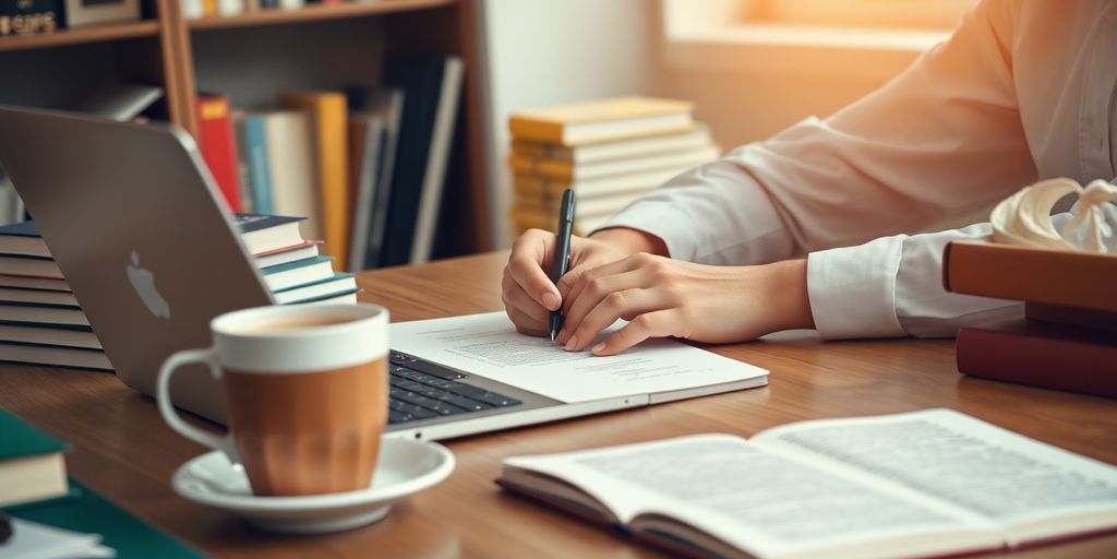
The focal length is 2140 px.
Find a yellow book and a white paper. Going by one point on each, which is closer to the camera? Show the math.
Yellow book: at (602, 120), depth: about 231.2 cm
White paper: at (562, 366), depth: about 130.5 cm
Compare the depths: 130.5 < 231.2
Closer: white paper
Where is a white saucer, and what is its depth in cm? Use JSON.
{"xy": [323, 508], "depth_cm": 109.4}
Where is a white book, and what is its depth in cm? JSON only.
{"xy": [615, 165], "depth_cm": 233.8}
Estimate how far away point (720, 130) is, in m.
2.515
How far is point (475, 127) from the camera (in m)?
2.531
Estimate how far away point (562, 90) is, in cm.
257.8
